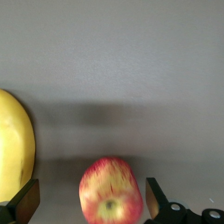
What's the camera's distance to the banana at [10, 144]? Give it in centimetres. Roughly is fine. Approx. 20 centimetres
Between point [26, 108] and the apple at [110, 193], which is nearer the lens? The apple at [110, 193]
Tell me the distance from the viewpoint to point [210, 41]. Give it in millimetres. Approx. 220 millimetres
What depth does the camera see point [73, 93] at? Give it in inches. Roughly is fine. Approx. 9 inches
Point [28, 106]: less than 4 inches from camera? No
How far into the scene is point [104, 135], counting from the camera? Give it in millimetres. Approx. 232 millimetres
